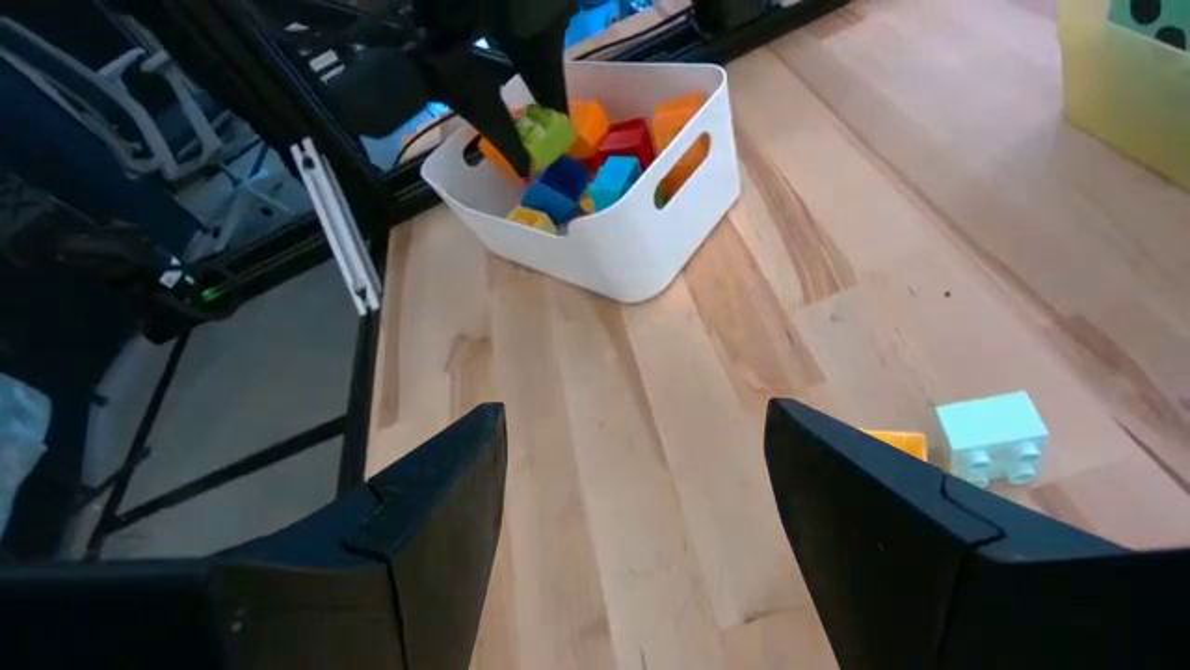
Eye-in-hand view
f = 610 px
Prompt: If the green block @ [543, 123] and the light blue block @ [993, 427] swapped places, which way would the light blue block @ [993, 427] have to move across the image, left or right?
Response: left

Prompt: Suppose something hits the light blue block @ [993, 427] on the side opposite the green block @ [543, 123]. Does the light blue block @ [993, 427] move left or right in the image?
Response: left

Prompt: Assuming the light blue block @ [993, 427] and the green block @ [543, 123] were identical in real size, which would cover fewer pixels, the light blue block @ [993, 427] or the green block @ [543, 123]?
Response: the green block

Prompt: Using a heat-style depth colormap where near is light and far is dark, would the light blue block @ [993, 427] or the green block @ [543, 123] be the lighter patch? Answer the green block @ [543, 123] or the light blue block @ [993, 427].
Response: the light blue block

